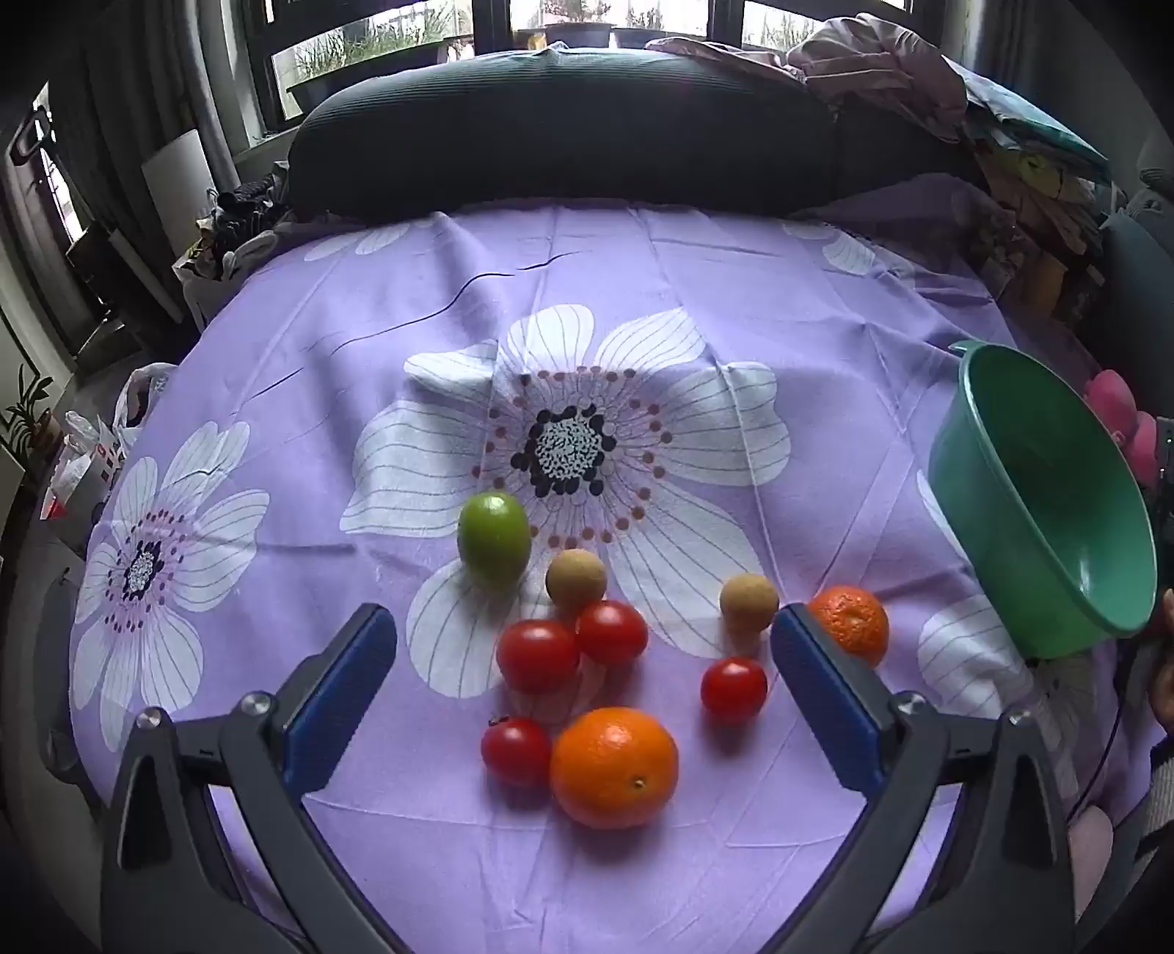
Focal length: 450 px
<question>Which of the orange at pixel (613, 763) or the green fruit at pixel (495, 528) survives longer if the picture is cropped upward from its bottom?</question>
<answer>the green fruit</answer>
<question>If a fog effect that thickens with distance were added to this image, which of the orange at pixel (613, 763) or the green fruit at pixel (495, 528) would look more washed out?</question>
<answer>the green fruit</answer>
